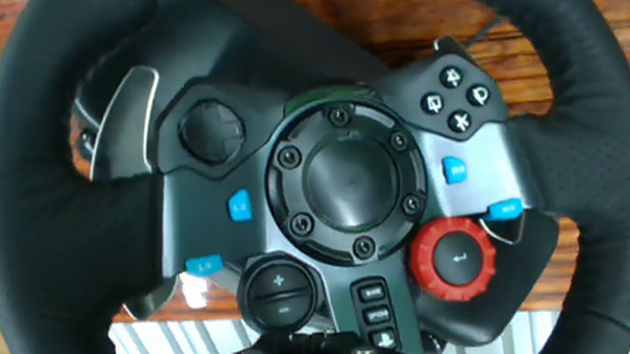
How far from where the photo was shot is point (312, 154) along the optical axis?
0.27 m

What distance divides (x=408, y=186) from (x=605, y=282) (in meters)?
0.09

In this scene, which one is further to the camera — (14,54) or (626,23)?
(626,23)

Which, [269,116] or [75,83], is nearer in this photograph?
[75,83]

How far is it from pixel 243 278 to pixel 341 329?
45mm

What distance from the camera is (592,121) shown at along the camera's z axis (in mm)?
281

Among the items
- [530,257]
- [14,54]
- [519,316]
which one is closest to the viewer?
[14,54]

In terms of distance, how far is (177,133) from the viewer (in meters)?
0.25

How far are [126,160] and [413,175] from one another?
12.7 cm

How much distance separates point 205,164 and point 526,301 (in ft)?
1.11

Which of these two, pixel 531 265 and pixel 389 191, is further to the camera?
pixel 531 265

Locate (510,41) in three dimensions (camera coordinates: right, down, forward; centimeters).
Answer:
(11.6, -8.1, 38.2)

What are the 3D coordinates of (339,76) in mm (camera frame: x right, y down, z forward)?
(13, -54, 345)

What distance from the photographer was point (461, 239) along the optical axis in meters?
0.27

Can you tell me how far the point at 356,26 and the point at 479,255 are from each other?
180 mm

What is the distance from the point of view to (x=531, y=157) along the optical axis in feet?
0.92

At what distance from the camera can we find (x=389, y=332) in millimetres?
262

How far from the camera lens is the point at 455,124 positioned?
282 mm

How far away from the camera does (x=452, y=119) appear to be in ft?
0.93

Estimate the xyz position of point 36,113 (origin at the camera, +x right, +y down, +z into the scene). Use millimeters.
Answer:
(-99, -22, 226)

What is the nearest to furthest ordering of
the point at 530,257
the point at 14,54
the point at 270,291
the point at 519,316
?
the point at 14,54 < the point at 270,291 < the point at 530,257 < the point at 519,316

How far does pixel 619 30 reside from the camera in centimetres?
36.3

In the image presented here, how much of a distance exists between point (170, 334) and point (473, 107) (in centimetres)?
46.1
